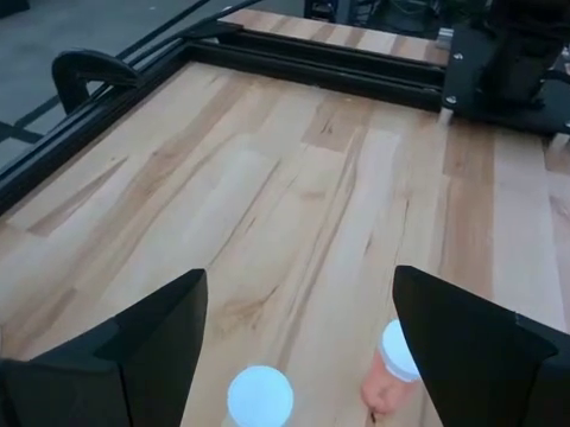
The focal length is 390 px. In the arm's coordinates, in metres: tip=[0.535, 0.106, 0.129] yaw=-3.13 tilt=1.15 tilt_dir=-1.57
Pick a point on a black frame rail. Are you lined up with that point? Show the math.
Black frame rail: pixel (330, 65)
Where the gripper would land if lowered straight down: (283, 383)
Offset right in the image ≈ 0.076 m
Offset up in the image ≈ 0.393 m
Image right, in the arm's axes = (cos(yaw), sin(yaw)) = (cos(-3.13), sin(-3.13)) = (-1.000, -0.012)
Image up, in the arm's axes = (-sin(yaw), cos(yaw)) = (0.012, -1.000)
Move = offset right · image right + offset up · image up = 0.076 · (-1.000, -0.012) + 0.393 · (0.012, -1.000) = (-0.071, -0.394) m
Target = tip + move = (0.535, 0.106) + (-0.071, -0.394) = (0.464, -0.288) m
Distance to move = √((-0.071)² + (-0.394)²) = 0.400 m
Lined up (within 0.02 m)? 0.400 ≥ 0.02, so no
